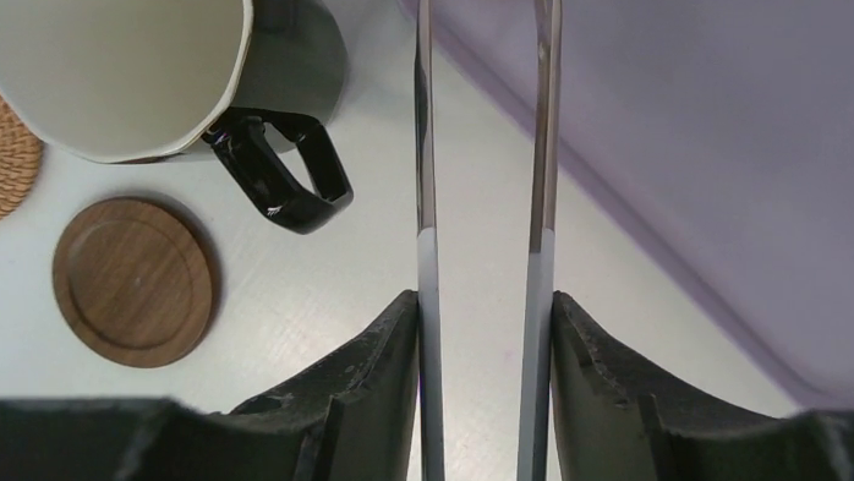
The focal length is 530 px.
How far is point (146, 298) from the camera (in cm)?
26.8
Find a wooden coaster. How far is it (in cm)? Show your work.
Pixel: (132, 280)
Opposite edges: (134, 200), (134, 366)
Size in the image = 366 - 200 = 166 px
Actual size ≈ 8.7 cm
Depth = focal length × actual size / size in the image = 530 × 8.7 / 166 = 27.8 cm
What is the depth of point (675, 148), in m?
0.238
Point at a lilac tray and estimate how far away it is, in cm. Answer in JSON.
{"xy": [784, 94], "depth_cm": 23.1}
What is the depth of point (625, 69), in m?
0.236
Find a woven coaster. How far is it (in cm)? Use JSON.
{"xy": [3, 143], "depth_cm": 26.3}
